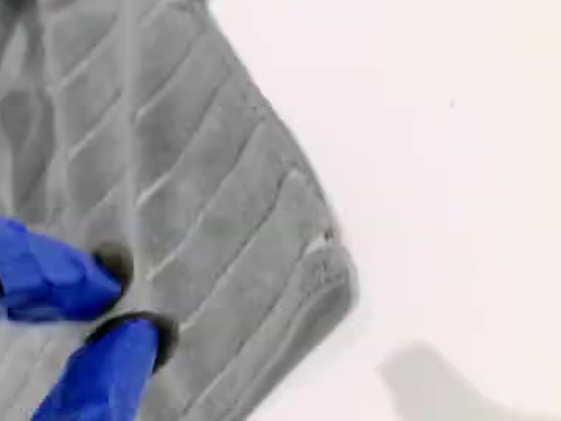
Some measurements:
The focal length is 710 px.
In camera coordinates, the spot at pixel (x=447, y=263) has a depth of 7.9 inches.
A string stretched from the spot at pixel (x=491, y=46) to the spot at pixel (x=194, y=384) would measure 5.9 inches.
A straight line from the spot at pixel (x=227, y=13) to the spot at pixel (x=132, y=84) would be 2.0 inches long.
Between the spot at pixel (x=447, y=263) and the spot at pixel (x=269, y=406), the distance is 3.1 inches.
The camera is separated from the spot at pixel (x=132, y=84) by 11.2 inches.
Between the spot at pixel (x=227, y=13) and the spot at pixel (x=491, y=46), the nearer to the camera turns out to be the spot at pixel (x=491, y=46).
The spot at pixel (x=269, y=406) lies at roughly 9.3 inches from the camera.
